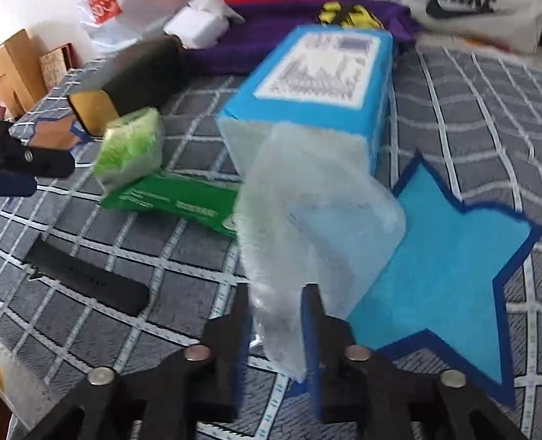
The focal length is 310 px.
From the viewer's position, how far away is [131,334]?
0.509 feet

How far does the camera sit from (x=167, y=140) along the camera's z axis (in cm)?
26.2

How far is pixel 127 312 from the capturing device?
0.17m

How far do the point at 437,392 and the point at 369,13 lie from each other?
418 mm

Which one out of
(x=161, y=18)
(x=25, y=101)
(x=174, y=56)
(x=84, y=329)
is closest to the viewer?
(x=84, y=329)

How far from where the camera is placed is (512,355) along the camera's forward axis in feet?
0.36

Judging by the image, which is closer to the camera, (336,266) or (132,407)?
(132,407)

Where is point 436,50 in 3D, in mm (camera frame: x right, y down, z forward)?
(204, -210, 307)

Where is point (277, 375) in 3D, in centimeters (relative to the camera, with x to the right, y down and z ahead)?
(0.3, 7.1, 13.2)

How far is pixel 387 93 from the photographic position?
205mm

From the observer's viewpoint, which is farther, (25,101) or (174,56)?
(25,101)

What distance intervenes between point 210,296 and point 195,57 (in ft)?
0.90

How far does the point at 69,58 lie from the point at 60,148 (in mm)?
679

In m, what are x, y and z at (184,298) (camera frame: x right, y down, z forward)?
(-0.048, 0.043, 0.165)

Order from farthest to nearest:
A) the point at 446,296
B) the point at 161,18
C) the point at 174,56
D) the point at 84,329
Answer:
the point at 161,18, the point at 174,56, the point at 84,329, the point at 446,296

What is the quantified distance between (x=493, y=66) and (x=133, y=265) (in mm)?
435

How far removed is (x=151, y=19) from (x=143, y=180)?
1.322 feet

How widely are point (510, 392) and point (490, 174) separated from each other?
138mm

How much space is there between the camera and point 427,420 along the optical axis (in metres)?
0.06

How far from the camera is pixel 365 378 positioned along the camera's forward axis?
0.07 metres

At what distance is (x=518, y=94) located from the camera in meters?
0.24

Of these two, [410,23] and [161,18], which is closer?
[410,23]

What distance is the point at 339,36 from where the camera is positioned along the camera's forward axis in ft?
0.72
